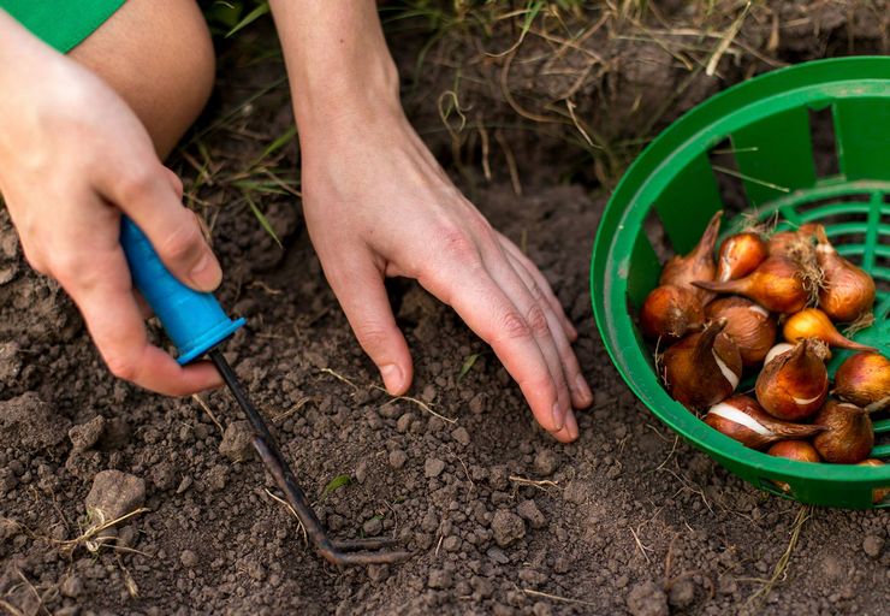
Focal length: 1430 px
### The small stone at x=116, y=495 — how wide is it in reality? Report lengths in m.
0.027

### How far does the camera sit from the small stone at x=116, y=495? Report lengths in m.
0.637

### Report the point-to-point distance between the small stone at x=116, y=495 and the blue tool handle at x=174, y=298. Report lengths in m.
0.121

